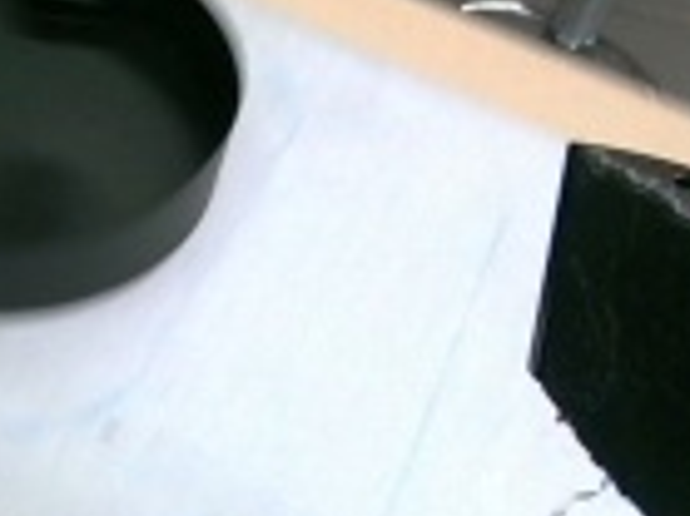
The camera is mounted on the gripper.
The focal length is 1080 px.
Q1. For this image, determine the depth of point (2, 339). I need it in centimeters. Roughly is fine.
A1. Roughly 27 centimeters from the viewpoint.

Q2. how far is point (146, 498) from point (672, 116) in real life
I need it in centimeters. Roughly is fine.
A2. Close to 26 centimeters.

Q3. By how much does the camera's distance to point (573, 17) exceed its distance to point (558, 498) (centimeters)? Roughly is fine.
A3. Depth difference is 94 centimeters.

Q4. Tell me the distance from the camera to point (111, 434). I need it in centimeters. Roughly is fine.
A4. Somewhere near 27 centimeters.

Q5. Point (449, 374) is how far from the camera (centimeters)? Roughly is fine.
A5. Roughly 31 centimeters from the viewpoint.

Q6. Please tell me the depth of point (672, 116) as seen from the camera. I need it in centimeters. Roughly is fine.
A6. Depth: 43 centimeters.

Q7. what is distance of point (146, 498) to the camera
I need it in centimeters. Roughly is fine.
A7. It's roughly 26 centimeters from the lens.

